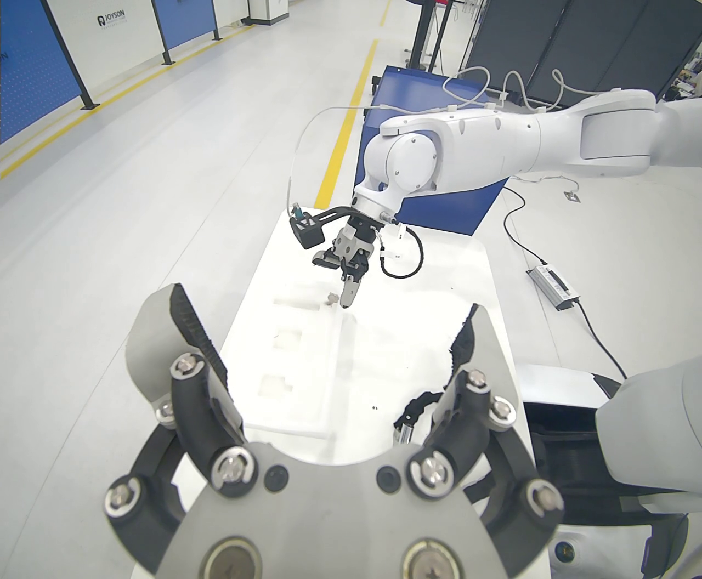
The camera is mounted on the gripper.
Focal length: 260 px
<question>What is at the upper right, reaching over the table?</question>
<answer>A white robot arm</answer>
<question>Please tell me the depth of the spot at pixel (388, 46) as seen from the camera. Measure in meters. Reply in plain English.</question>
<answer>The camera is separated from the spot at pixel (388, 46) by 4.20 metres.</answer>
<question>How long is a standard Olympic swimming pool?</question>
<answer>50 metres</answer>
<question>Where along the depth axis is the power brick at (554, 285), counting from the camera? Measure in meters. Reply in plain English.</question>
<answer>The distance from the camera to the power brick at (554, 285) is 1.43 metres.</answer>
<question>Range to the spot at pixel (91, 95)? Measure in meters. Reply in plain English.</question>
<answer>The camera sees the spot at pixel (91, 95) at a depth of 2.51 metres.</answer>
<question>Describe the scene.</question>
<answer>A gripper with two grey and black fingers is in the foreground, above a white table. Across the table, a white robot arm reaches down with its own gripper near a small object. The room has a pale floor with yellow lines, blue panels on the left and dark panels at the back.</answer>
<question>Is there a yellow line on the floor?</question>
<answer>Yes, there is.</answer>
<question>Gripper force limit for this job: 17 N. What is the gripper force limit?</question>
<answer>17 N</answer>
